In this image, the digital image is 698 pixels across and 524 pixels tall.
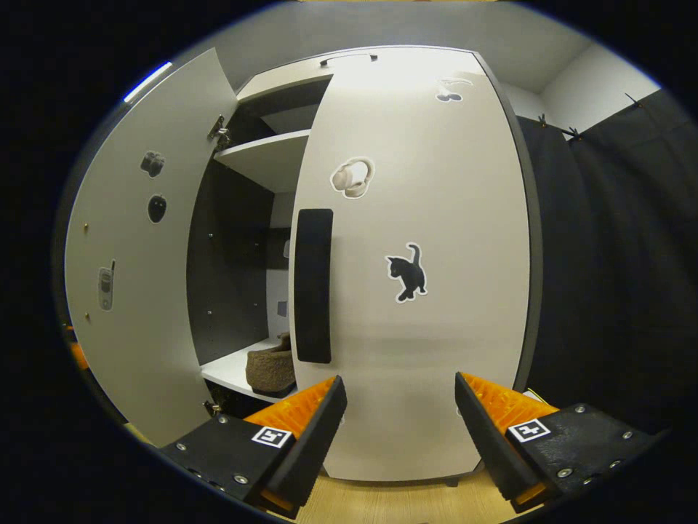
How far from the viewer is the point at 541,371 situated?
500 mm

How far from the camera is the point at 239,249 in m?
0.499

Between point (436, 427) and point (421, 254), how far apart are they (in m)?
0.225

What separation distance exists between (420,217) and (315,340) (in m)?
0.156

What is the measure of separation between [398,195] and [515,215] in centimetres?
12.7

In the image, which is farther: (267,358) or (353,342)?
(267,358)

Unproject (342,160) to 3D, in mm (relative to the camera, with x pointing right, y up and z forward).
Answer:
(-12, 125, 233)

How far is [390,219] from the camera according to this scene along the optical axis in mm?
215

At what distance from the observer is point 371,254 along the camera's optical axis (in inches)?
8.46

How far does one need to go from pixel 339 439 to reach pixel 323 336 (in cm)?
18.7

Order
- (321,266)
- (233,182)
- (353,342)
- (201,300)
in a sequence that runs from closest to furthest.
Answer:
(321,266)
(353,342)
(201,300)
(233,182)

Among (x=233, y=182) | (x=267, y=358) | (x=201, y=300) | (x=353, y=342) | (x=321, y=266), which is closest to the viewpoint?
(x=321, y=266)

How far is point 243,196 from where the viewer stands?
1.623 ft

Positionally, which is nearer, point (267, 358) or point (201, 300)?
point (267, 358)

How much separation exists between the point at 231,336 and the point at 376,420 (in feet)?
1.262

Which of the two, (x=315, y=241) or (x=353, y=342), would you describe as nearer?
(x=315, y=241)

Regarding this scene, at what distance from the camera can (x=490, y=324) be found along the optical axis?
189 millimetres

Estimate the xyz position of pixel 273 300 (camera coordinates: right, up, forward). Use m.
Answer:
(-0.204, -0.113, 0.587)

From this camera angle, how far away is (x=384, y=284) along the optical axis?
0.691 feet

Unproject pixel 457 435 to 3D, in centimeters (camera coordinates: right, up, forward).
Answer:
(11.4, -23.6, 17.9)

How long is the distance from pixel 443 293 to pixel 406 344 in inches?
2.59

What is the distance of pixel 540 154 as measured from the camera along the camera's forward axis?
61.0 cm

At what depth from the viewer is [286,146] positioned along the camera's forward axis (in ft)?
1.204
